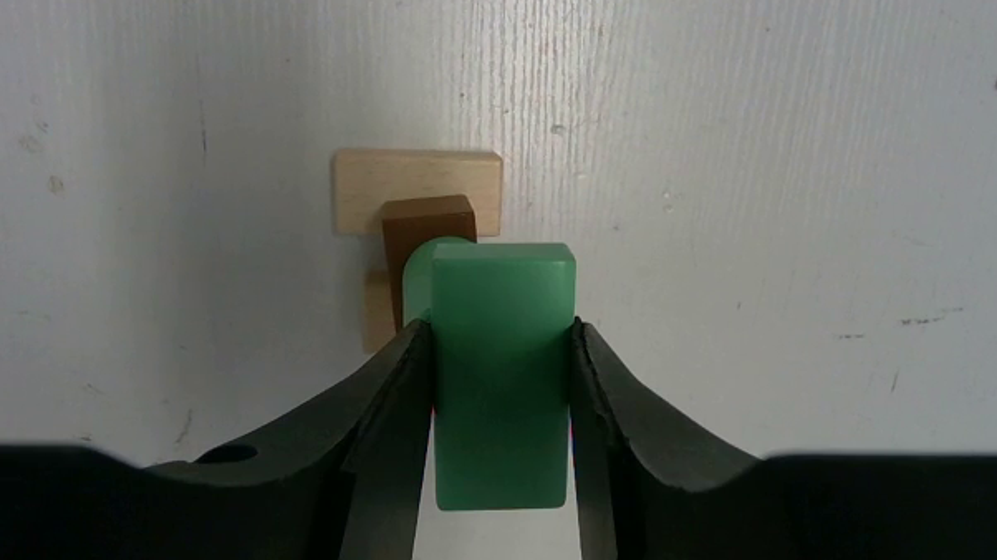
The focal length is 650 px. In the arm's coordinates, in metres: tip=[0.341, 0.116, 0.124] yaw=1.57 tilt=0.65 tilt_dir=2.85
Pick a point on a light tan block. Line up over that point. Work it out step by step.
Light tan block: at (370, 176)
Going straight down, the gripper lands at: (503, 337)
Error right in the image ≈ -0.031 m
Error up in the image ≈ 0.025 m
Image right, in the arm's axes = (cos(yaw), sin(yaw)) = (cos(1.57), sin(1.57)) = (0.001, 1.000)
Image up, in the arm's axes = (-sin(yaw), cos(yaw)) = (-1.000, 0.001)
Move = error right * image right + error up * image up = -0.031 * (0.001, 1.000) + 0.025 * (-1.000, 0.001) = (-0.025, -0.031) m
New position = tip + move = (0.341, 0.116) + (-0.025, -0.031) = (0.316, 0.085) m
Distance to move = sqrt((-0.025)^2 + (-0.031)^2) = 0.040 m
Lined up already (within 0.02 m)? 0.040 >= 0.02, so no
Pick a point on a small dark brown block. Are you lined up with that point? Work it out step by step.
Small dark brown block: at (418, 221)
Going straight down, the gripper lands at: (503, 337)
Error right in the image ≈ -0.016 m
Error up in the image ≈ 0.014 m
Image right, in the arm's axes = (cos(yaw), sin(yaw)) = (cos(1.57), sin(1.57)) = (0.001, 1.000)
Image up, in the arm's axes = (-sin(yaw), cos(yaw)) = (-1.000, 0.001)
Move = error right * image right + error up * image up = -0.016 * (0.001, 1.000) + 0.014 * (-1.000, 0.001) = (-0.014, -0.016) m
New position = tip + move = (0.341, 0.116) + (-0.014, -0.016) = (0.327, 0.100) m
Distance to move = sqrt((-0.014)^2 + (-0.016)^2) = 0.021 m
Lined up (within 0.02 m)? 0.021 >= 0.02, so no
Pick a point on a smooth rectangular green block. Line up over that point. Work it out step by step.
Smooth rectangular green block: at (502, 297)
Going straight down, the gripper lands at: (503, 337)
Error right in the image ≈ -0.002 m
Error up in the image ≈ 0.013 m
Image right, in the arm's axes = (cos(yaw), sin(yaw)) = (cos(1.57), sin(1.57)) = (0.001, 1.000)
Image up, in the arm's axes = (-sin(yaw), cos(yaw)) = (-1.000, 0.001)
Move = error right * image right + error up * image up = -0.002 * (0.001, 1.000) + 0.013 * (-1.000, 0.001) = (-0.013, -0.002) m
New position = tip + move = (0.341, 0.116) + (-0.013, -0.002) = (0.328, 0.114) m
Distance to move = sqrt((-0.013)^2 + (-0.002)^2) = 0.013 m
Lined up already (within 0.02 m)? 0.013 < 0.02, so yes
